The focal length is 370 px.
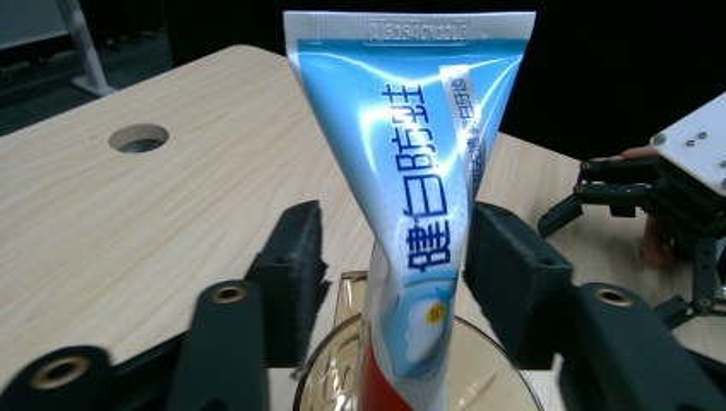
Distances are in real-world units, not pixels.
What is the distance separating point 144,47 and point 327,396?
2.314m

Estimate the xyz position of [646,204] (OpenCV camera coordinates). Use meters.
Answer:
(0.213, -0.001, 0.277)

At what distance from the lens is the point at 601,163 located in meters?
0.303

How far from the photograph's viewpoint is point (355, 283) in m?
0.160

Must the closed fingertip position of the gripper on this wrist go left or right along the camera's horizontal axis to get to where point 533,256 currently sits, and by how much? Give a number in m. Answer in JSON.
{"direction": "right", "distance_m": 0.024}

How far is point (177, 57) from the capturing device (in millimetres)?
1477

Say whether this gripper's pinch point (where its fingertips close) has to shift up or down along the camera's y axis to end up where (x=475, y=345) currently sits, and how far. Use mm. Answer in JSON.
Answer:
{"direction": "down", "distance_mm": 42}

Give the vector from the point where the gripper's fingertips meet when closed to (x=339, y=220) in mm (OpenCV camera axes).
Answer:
(-29, 4, 190)

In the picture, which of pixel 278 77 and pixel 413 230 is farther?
pixel 278 77

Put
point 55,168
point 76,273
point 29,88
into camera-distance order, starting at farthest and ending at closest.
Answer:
point 29,88 → point 55,168 → point 76,273

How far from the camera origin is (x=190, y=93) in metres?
0.415

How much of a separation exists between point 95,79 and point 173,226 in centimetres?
164.7

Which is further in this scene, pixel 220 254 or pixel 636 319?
pixel 220 254

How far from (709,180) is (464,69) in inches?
7.98

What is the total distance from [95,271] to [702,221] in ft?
1.320

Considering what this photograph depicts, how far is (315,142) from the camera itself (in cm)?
37.8

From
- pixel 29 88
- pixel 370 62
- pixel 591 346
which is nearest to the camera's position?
pixel 591 346

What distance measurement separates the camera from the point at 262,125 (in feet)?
1.271

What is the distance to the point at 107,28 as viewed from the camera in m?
1.848

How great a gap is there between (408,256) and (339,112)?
1.29 inches

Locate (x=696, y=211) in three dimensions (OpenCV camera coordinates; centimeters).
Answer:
(22.6, 0.4, 25.1)

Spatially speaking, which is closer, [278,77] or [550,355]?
[550,355]

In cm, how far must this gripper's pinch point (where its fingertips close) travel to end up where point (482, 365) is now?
6.3

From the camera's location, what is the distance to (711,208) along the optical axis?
0.239 meters

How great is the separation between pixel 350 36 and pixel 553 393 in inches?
9.54

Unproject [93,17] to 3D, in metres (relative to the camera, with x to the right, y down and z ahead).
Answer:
(-1.301, -0.906, 1.776)

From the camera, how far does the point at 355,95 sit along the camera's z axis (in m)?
0.078
